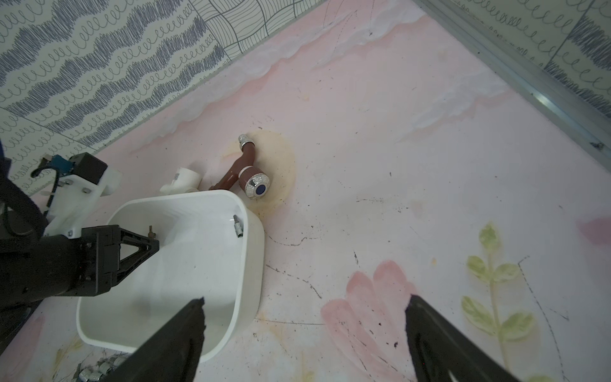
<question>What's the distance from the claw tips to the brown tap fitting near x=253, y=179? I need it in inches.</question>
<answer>8.3 inches</answer>
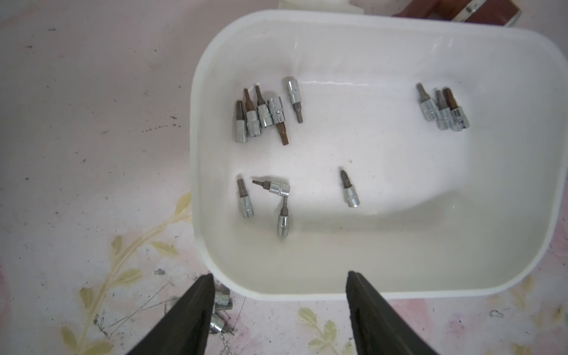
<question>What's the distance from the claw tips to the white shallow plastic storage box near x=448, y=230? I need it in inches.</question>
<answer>7.4 inches</answer>
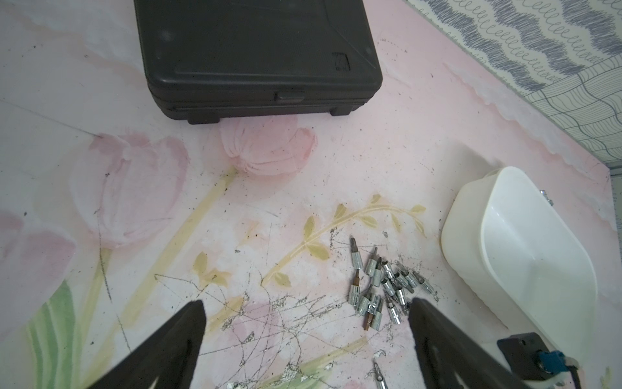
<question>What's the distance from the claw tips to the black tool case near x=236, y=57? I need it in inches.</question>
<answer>7.4 inches</answer>
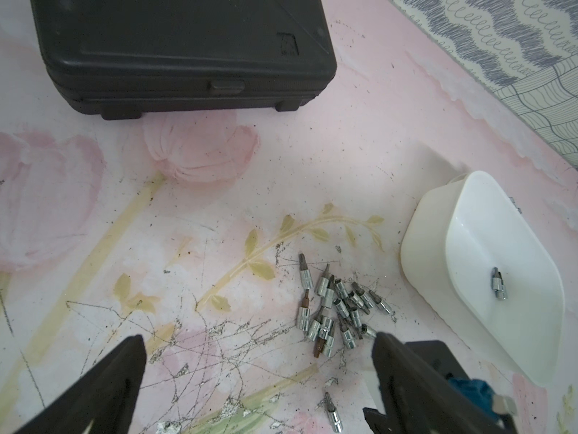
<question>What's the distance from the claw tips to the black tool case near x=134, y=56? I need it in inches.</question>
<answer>7.0 inches</answer>
